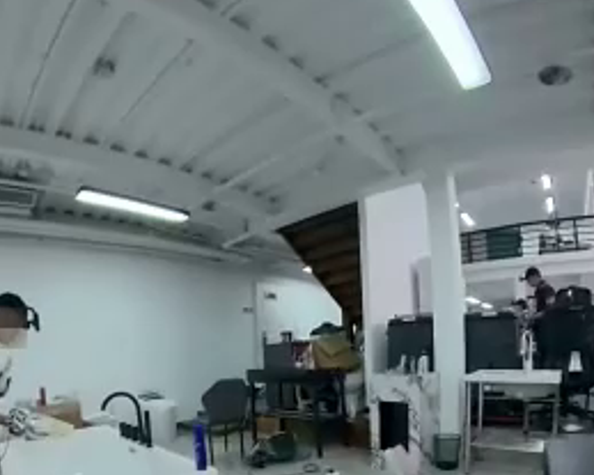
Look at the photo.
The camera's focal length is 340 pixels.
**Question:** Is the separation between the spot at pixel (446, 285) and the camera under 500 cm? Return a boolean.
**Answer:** True

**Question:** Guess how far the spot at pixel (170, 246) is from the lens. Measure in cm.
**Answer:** It's 521.2 cm away.

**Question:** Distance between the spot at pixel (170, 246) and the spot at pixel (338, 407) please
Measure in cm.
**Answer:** Roughly 337.4 cm in a straight line.

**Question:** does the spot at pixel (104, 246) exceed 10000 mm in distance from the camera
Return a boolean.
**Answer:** False

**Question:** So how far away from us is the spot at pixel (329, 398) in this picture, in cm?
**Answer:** That's 380.0 cm.

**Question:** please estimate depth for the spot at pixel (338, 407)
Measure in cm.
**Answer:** Maybe 370.7 cm.

